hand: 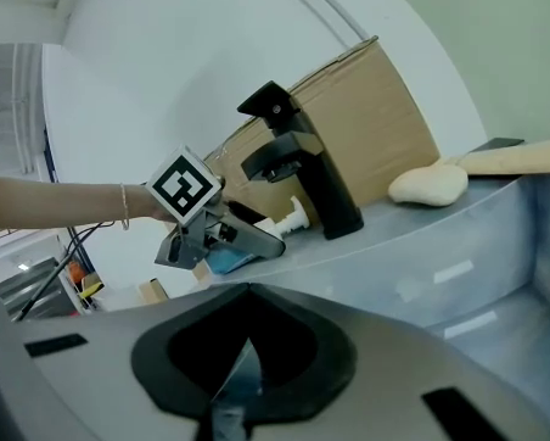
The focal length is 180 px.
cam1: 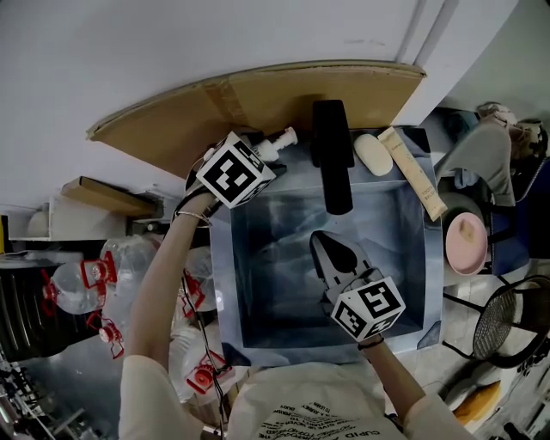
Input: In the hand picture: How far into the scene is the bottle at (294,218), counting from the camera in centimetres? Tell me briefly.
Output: Approximately 27.8 centimetres.
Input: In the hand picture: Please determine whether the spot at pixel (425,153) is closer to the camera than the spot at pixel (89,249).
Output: Yes
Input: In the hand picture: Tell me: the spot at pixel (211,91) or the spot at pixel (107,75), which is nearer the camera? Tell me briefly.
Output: Going with the spot at pixel (211,91).
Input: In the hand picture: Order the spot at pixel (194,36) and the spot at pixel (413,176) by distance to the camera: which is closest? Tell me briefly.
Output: the spot at pixel (413,176)
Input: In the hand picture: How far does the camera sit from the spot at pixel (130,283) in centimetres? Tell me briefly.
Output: Maybe 88.2 centimetres.
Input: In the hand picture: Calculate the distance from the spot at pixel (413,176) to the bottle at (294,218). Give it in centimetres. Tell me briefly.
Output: Around 16.5 centimetres.
